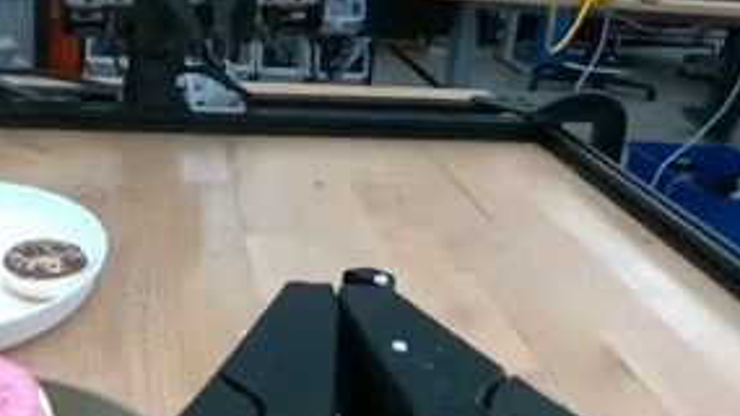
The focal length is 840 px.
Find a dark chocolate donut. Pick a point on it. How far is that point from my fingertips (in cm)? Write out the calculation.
Where the fingertips would meet: at (332, 302), depth: about 10.9 cm
Dark chocolate donut: at (48, 258), depth: about 47.1 cm
Ahead = object depth - fingertip depth = 47.1 - 10.9 = 36.2 cm
Right of the fingertips: about -12.4 cm
Down from the fingertips: about 3.8 cm
Total distance = sqrt(ahead^2 + right^2 + down^2) = sqrt(36.2^2 + (-12.4)^2 + 3.8^2) = 38.5 cm
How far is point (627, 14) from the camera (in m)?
2.427
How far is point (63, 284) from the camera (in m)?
0.449
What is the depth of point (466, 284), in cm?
51.9
